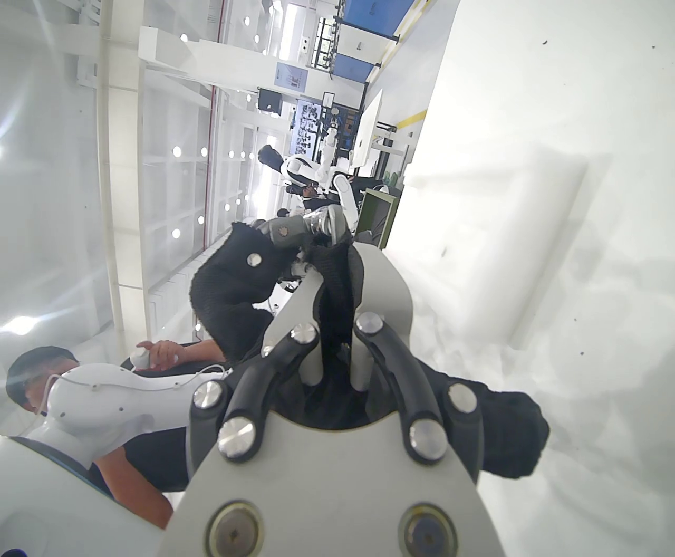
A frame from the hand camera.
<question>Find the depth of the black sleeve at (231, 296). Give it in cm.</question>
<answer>11.1 centimetres</answer>
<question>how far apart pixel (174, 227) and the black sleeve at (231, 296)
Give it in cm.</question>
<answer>616.4 centimetres</answer>
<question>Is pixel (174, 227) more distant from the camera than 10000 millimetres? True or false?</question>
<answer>false</answer>
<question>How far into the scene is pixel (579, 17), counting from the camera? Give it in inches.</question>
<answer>7.2 inches</answer>
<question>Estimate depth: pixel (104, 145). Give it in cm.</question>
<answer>368.2 centimetres</answer>
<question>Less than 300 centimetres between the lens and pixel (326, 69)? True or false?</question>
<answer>false</answer>
